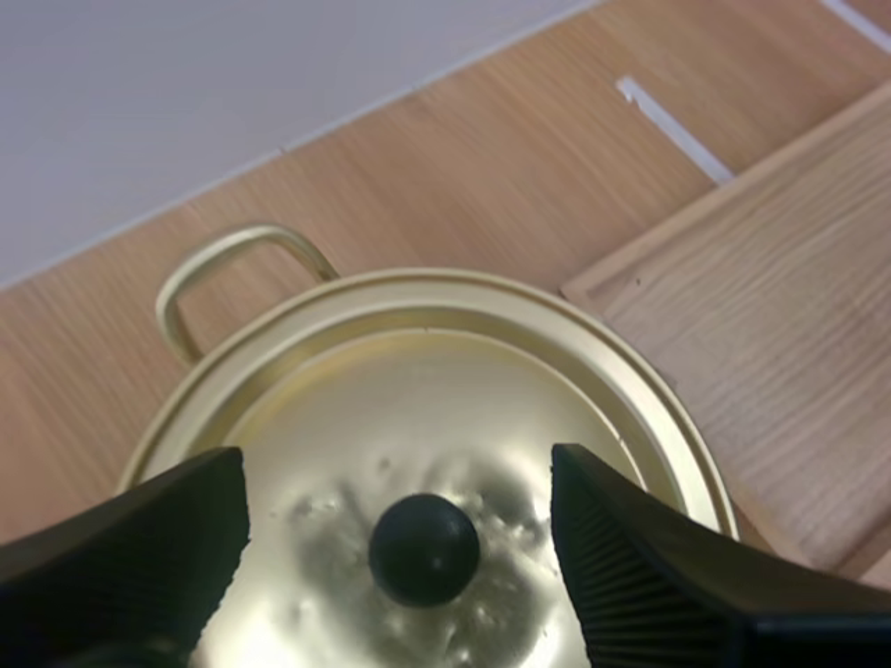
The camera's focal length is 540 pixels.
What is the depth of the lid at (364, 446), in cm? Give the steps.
Physical span ≈ 16.3 cm
Endpoints: (138, 446), (705, 446)
Span in the image = 705 − 138 = 567 px
Distance = focal length × physical span ÷ span in the image = 540 × 16.3 ÷ 567 = 15.5 cm
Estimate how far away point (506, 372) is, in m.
0.170
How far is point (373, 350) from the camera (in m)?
0.172
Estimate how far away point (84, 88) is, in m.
0.260
